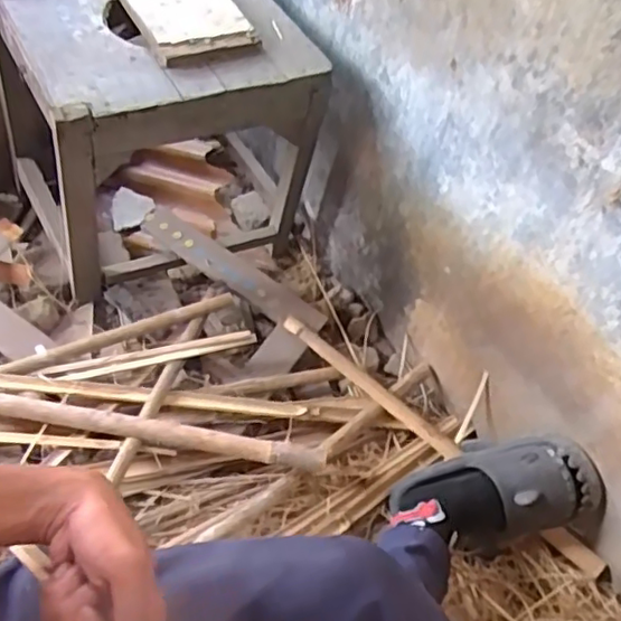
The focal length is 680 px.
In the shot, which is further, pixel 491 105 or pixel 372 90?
pixel 372 90

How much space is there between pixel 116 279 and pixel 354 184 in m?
0.456

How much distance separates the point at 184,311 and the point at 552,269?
0.573 metres

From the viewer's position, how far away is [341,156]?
1.183 m

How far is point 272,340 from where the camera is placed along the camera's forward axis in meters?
1.168

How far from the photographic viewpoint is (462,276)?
1.034m

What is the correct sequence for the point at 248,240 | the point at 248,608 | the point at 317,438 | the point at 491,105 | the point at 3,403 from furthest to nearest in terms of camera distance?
the point at 248,240 > the point at 317,438 > the point at 3,403 > the point at 491,105 > the point at 248,608

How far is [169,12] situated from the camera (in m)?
1.033

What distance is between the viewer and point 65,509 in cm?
46.3

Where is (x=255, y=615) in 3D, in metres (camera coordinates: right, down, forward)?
(-0.042, 0.228, 0.507)

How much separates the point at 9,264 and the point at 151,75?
1.470ft

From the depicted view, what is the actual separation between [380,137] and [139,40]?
0.398 m

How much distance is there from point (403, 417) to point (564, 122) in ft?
1.707

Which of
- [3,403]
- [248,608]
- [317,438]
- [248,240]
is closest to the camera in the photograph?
[248,608]

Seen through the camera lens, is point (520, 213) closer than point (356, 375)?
Yes

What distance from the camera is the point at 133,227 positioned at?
51.23 inches

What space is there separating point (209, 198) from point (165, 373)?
19.09 inches

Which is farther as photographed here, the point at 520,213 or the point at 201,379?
the point at 201,379

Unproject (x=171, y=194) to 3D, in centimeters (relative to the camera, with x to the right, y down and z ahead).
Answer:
(-29.1, -24.4, 139.4)

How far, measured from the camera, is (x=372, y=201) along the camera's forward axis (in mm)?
1165

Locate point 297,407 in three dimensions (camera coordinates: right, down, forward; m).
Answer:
(-0.023, 0.155, 1.087)

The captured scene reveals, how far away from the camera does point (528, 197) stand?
87.7cm

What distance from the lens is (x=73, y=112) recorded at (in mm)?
852
